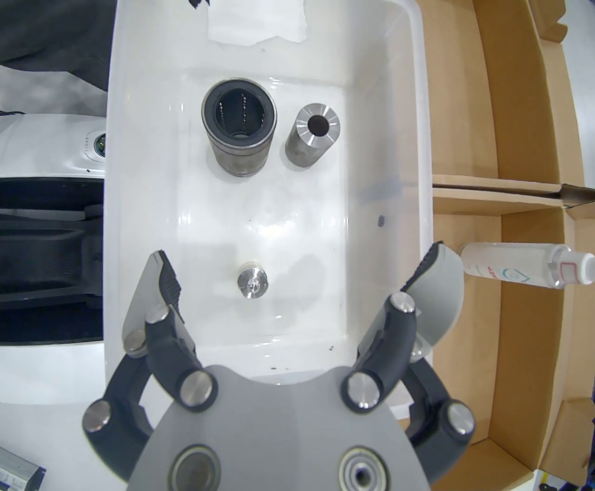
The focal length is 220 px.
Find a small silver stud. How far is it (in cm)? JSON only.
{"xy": [252, 283], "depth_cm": 17.0}
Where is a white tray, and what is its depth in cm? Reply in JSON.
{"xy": [187, 209], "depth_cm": 20.9}
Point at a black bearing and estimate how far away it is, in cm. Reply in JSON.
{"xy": [239, 127], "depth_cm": 18.7}
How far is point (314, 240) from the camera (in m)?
0.23
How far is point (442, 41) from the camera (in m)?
0.26
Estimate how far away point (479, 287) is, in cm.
26.6
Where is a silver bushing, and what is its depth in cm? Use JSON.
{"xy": [313, 135], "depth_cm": 19.0}
